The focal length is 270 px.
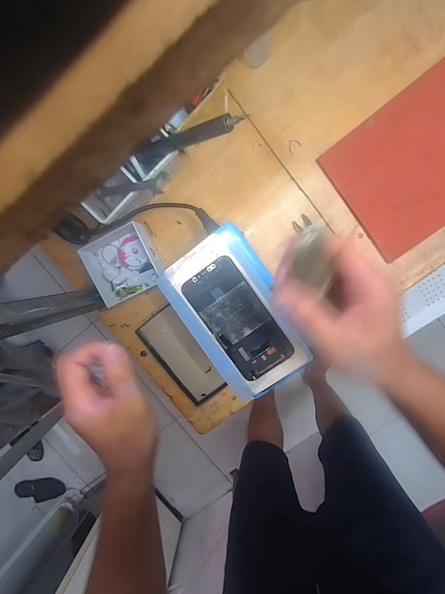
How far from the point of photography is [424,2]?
1.237 ft

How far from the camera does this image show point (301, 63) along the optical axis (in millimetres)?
397

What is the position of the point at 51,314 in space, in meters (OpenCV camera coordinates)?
(-0.213, 0.021, 0.329)

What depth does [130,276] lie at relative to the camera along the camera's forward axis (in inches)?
18.00

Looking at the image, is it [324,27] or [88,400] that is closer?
[88,400]

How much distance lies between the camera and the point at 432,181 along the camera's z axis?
0.41 m

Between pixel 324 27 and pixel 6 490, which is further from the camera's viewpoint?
pixel 6 490

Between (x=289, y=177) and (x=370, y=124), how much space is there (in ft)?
0.44

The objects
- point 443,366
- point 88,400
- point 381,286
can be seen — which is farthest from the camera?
point 443,366

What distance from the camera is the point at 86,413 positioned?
22.4 centimetres

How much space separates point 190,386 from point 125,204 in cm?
31.9

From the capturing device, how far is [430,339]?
1128 mm

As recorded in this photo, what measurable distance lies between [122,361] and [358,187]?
0.42 m

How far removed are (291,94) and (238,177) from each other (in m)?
0.14

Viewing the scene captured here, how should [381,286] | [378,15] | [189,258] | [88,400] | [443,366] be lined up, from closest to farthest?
[381,286] → [88,400] → [189,258] → [378,15] → [443,366]

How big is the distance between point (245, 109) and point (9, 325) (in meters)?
0.43

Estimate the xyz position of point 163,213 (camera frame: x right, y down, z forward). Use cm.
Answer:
(-9.9, -13.9, 44.5)

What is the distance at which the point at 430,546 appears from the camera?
0.45 m

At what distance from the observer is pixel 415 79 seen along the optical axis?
0.39m

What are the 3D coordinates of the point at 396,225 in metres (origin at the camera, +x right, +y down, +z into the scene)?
(0.275, -0.113, 0.421)

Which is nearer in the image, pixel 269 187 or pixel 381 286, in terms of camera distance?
pixel 381 286

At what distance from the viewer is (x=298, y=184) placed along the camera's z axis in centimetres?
42.7

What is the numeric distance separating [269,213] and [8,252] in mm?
411
